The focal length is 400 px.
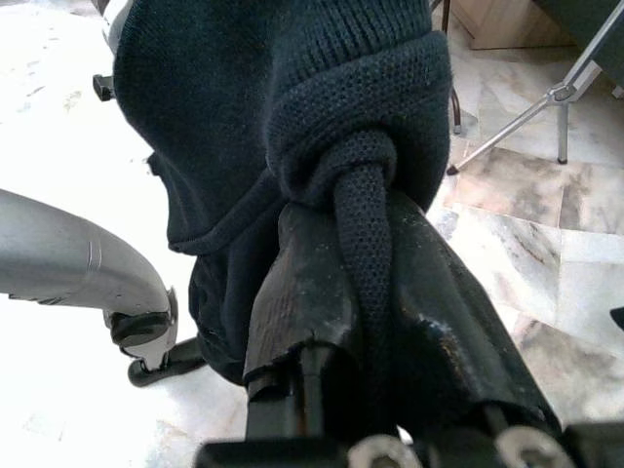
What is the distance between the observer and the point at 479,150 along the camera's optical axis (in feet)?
3.795

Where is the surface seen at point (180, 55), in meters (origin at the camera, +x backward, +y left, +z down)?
(-0.100, 0.034, -0.044)

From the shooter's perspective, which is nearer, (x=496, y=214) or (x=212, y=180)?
(x=212, y=180)

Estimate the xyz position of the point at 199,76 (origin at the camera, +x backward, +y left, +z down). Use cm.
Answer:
(-10.2, 3.0, -4.0)

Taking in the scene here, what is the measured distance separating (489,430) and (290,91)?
0.064 meters

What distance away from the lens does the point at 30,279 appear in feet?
1.088

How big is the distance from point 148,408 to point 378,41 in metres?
0.910

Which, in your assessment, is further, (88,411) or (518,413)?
(88,411)

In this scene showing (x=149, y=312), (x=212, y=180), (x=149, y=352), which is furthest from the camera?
(x=149, y=352)

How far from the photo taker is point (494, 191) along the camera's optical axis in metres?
1.197

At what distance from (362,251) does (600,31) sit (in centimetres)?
121.4

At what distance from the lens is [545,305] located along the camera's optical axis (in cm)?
100.8

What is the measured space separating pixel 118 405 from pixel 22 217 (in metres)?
0.628

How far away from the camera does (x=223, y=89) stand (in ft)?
0.337

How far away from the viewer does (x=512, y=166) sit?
126.6 cm

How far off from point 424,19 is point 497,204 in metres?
1.229

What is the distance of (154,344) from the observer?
1.935 ft

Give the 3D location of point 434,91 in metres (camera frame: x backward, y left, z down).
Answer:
(-0.066, -0.021, -0.023)

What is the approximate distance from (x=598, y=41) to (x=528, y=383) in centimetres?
120.4

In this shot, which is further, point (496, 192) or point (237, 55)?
point (496, 192)

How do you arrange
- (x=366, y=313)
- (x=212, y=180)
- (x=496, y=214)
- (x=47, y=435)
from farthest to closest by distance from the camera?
(x=496, y=214) → (x=47, y=435) → (x=212, y=180) → (x=366, y=313)

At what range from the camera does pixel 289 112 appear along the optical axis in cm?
6.5

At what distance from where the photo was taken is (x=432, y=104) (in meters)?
0.067
